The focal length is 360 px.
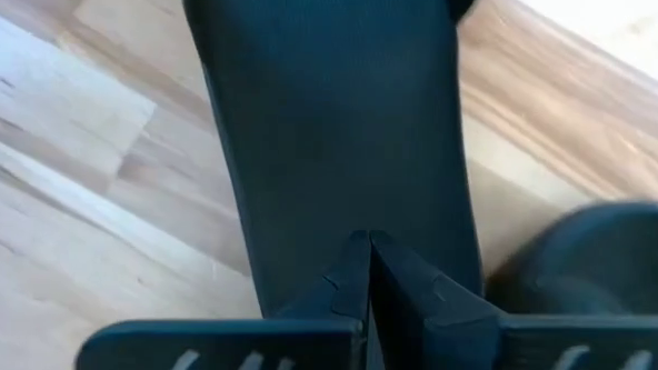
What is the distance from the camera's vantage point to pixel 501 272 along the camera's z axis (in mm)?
150

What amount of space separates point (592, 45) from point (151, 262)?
214 millimetres

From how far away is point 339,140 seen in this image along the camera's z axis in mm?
151

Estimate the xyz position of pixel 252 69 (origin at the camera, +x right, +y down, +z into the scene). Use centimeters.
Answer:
(-3.2, -4.9, 15.2)

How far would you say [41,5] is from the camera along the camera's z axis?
15.1 centimetres

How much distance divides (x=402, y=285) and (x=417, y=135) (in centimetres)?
9.4

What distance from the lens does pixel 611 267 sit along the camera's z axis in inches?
5.82

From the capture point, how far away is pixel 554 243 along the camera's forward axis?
14.3 cm

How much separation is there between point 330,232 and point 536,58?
120mm

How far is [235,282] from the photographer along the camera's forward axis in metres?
0.145

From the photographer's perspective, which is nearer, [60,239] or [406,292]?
[406,292]

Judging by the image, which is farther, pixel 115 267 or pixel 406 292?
pixel 115 267

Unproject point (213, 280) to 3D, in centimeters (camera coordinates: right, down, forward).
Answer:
(-4.6, 3.8, 14.5)

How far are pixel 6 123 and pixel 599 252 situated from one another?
24.8 centimetres

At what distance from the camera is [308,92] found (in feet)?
0.497

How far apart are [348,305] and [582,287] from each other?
13.3 cm

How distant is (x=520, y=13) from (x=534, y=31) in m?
0.010

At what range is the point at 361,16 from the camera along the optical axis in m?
0.154

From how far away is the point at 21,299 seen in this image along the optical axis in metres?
0.141

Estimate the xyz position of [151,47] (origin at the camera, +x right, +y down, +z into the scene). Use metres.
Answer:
(-0.074, -0.058, 0.151)
